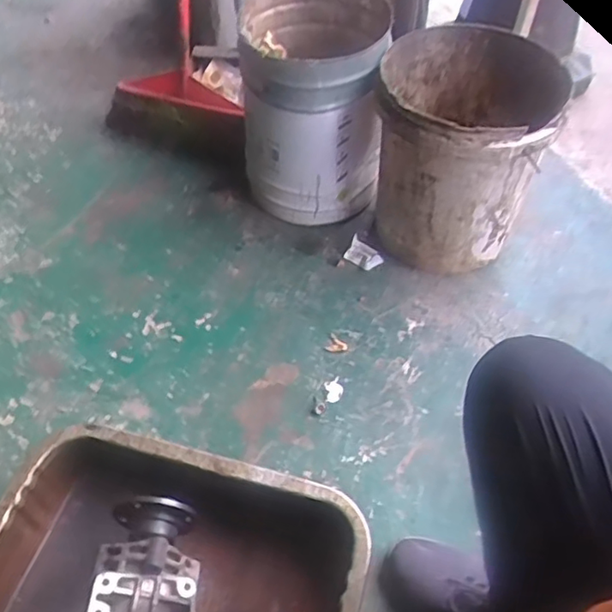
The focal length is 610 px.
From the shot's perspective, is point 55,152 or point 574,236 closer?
point 574,236

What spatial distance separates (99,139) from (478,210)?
824 millimetres

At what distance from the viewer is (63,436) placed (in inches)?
30.74

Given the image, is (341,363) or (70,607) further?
(341,363)

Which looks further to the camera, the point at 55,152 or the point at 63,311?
the point at 55,152

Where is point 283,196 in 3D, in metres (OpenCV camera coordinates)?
(-0.041, -0.197, 1.107)

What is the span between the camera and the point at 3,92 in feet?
4.63

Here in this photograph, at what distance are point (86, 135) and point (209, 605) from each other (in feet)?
3.30

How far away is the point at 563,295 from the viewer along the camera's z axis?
1061mm

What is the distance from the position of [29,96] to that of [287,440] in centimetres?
103.8

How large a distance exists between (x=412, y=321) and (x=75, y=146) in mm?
818

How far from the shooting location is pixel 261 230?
1158 mm

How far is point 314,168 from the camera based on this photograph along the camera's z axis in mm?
1052

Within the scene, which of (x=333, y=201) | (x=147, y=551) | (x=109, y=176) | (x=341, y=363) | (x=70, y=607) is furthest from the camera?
(x=109, y=176)

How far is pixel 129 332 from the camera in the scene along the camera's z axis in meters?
1.01

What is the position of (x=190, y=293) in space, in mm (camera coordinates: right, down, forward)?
(-200, -22, 1062)

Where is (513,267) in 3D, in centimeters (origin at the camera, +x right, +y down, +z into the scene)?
(37.7, -7.1, 111.2)

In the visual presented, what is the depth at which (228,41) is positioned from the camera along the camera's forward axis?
1.33 meters

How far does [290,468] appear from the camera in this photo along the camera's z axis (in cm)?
86.8

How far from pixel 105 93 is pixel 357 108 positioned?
2.490 feet

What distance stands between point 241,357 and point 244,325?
0.06 metres

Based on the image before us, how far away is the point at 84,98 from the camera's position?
1437mm

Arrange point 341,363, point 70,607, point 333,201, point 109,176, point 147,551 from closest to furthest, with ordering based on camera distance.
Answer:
point 147,551
point 70,607
point 341,363
point 333,201
point 109,176
